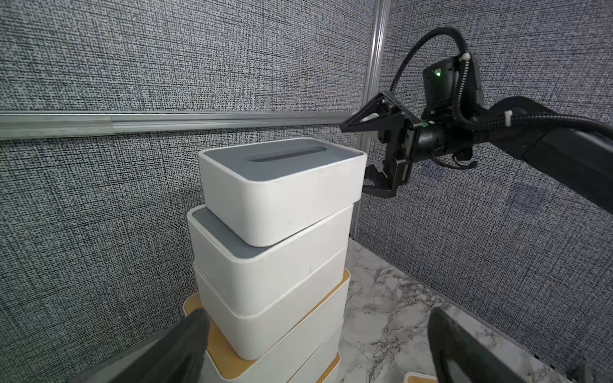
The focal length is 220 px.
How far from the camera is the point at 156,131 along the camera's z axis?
45.3 cm

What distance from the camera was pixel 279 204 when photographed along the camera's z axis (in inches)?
7.86

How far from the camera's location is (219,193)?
0.218 m

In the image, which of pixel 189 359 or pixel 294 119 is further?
pixel 294 119

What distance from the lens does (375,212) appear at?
0.878 m

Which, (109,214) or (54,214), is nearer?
(54,214)

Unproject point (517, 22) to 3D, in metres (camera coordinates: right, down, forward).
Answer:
(0.478, -0.361, 0.489)

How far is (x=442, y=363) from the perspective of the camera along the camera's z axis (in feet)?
0.263

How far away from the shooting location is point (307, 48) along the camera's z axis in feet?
1.982

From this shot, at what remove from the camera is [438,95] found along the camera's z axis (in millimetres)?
316

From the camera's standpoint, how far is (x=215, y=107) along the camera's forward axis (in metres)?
0.507

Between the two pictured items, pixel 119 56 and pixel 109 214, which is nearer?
pixel 119 56

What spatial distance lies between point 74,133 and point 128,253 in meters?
0.255

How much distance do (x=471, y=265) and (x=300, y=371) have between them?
615 millimetres

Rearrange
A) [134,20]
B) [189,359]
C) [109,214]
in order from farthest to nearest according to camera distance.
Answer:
[109,214]
[134,20]
[189,359]

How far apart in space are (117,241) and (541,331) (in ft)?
3.422

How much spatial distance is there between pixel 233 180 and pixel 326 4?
2.045ft

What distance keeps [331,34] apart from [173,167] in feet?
1.768

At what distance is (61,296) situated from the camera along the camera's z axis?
0.441 metres

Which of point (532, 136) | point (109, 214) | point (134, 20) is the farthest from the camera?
point (109, 214)

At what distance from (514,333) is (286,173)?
827 mm

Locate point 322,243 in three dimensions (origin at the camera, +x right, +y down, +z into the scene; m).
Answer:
(0.020, 0.059, 0.264)

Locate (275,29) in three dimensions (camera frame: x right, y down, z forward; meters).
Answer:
(-0.073, -0.361, 0.535)
